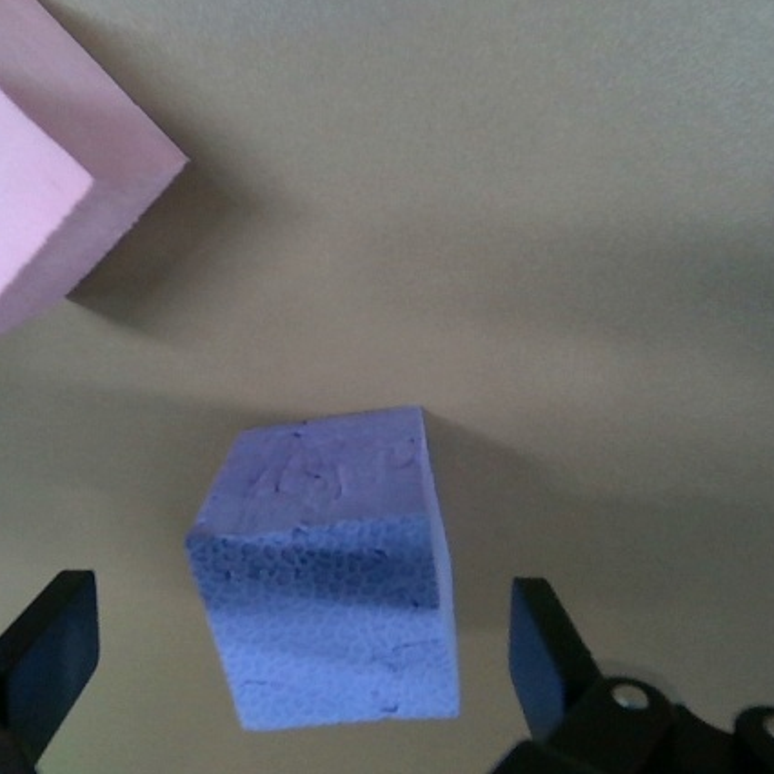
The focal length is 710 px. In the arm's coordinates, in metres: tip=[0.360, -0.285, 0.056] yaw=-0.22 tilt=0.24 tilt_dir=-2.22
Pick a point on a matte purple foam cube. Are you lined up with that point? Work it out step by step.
Matte purple foam cube: pixel (329, 567)
Spot straight below the gripper: (308, 597)
Error right in the picture ≈ 0.005 m
Error up in the picture ≈ 0.009 m
Picture right, in the arm's axes = (cos(yaw), sin(yaw)) = (cos(-0.22), sin(-0.22)) = (0.976, -0.218)
Picture up, in the arm's axes = (-sin(yaw), cos(yaw)) = (0.218, 0.976)
Move = error right × picture right + error up × picture up = 0.005 × (0.976, -0.218) + 0.009 × (0.218, 0.976) = (0.007, 0.008) m
Goal = tip + move = (0.360, -0.285) + (0.007, 0.008) = (0.367, -0.277) m
Length of the move = √(0.007² + 0.008²) = 0.011 m
Lined up (within 0.02 m)? 0.011 < 0.02, so yes
